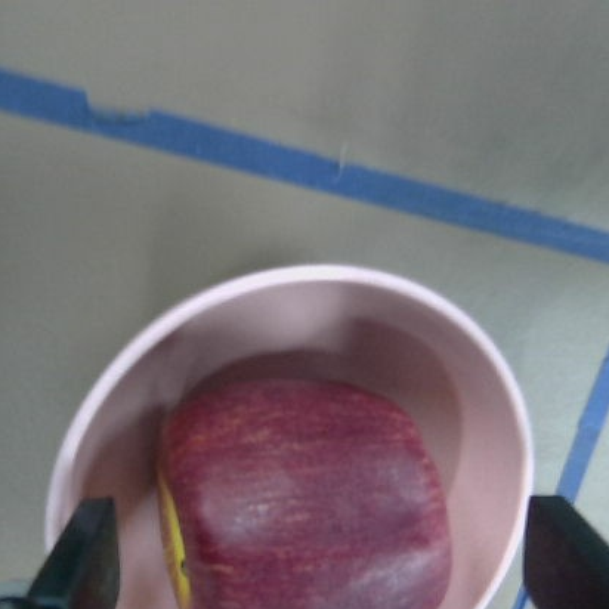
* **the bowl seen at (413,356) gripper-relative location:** 2.7 centimetres to the right, 3.1 centimetres up, 3.6 centimetres forward
